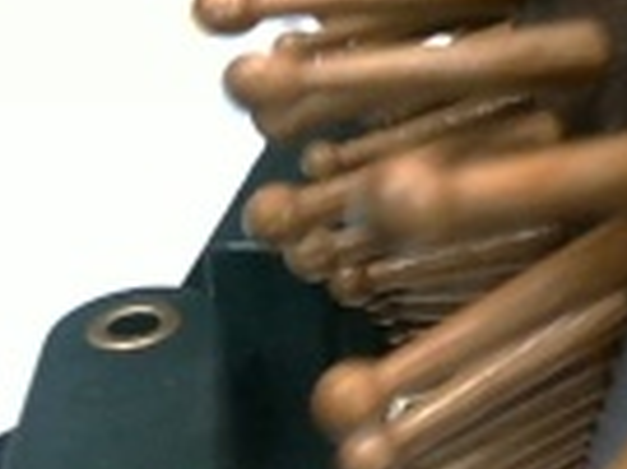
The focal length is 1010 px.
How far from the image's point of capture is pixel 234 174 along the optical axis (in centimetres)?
31.5

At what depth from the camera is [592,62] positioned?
6.6 centimetres

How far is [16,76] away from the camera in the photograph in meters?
0.337

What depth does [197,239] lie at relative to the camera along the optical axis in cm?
30.0

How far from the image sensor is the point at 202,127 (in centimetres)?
32.4

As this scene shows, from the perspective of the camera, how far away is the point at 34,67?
1.113 feet

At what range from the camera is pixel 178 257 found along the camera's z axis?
0.296m
